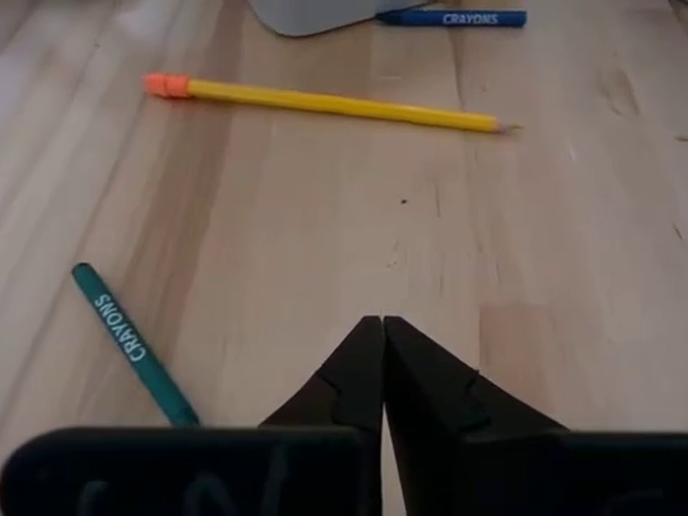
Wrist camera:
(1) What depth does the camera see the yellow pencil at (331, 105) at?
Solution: The yellow pencil at (331, 105) sits about 23.0 centimeters away.
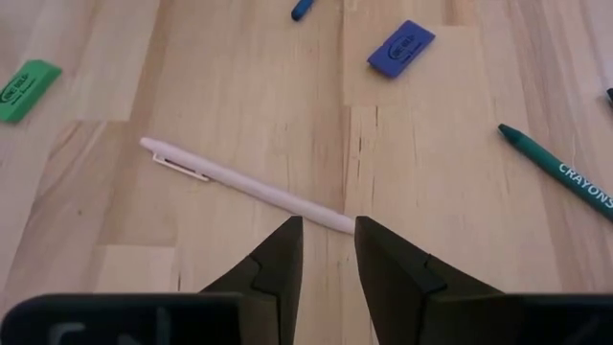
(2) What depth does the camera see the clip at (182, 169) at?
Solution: The clip at (182, 169) sits about 18.8 centimeters away.
